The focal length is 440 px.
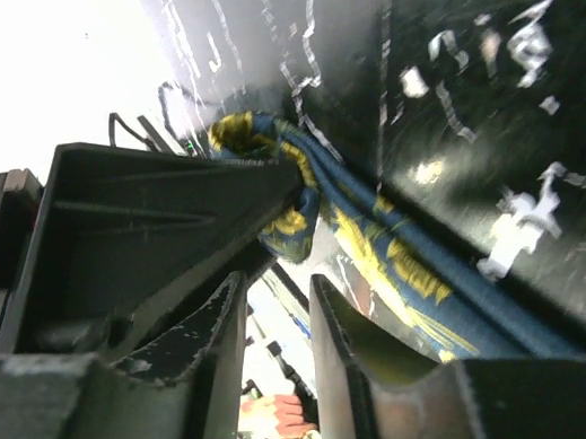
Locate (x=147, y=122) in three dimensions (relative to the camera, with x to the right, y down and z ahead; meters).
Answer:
(-0.191, -0.127, 0.575)

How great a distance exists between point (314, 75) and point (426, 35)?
0.05 metres

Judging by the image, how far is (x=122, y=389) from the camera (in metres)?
0.04

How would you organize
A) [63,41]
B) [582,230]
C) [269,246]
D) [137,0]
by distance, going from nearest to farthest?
[582,230] < [269,246] < [137,0] < [63,41]

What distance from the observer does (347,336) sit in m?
0.09

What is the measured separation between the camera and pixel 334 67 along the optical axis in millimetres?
120

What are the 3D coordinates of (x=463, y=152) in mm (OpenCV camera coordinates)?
(37, -14, 97)

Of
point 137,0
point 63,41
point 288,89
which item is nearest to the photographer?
point 288,89

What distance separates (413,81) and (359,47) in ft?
0.06

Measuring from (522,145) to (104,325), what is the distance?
105 mm

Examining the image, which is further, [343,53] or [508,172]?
[343,53]

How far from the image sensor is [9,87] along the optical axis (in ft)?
2.12

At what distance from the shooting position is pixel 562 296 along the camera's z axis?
9.6 centimetres

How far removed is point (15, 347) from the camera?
0.345 feet

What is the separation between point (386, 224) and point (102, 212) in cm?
8.8

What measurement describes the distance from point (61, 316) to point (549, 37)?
13.0cm

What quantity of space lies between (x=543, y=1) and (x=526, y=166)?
0.03 meters

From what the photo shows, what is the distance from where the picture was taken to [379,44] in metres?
0.10

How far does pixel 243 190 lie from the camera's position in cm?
15.0

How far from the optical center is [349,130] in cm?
13.4

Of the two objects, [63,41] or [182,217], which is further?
[63,41]

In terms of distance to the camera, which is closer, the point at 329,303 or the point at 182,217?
the point at 329,303

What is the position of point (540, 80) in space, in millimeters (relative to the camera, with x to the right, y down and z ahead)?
(40, -22, 71)
